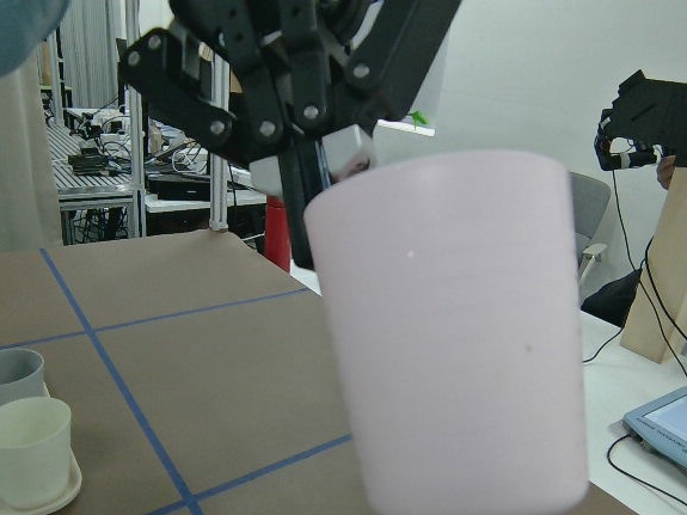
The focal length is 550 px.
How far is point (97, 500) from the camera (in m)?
0.55
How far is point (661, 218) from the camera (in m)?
1.12
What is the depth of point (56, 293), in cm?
95.3
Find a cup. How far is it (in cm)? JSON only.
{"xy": [443, 257], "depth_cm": 14.9}
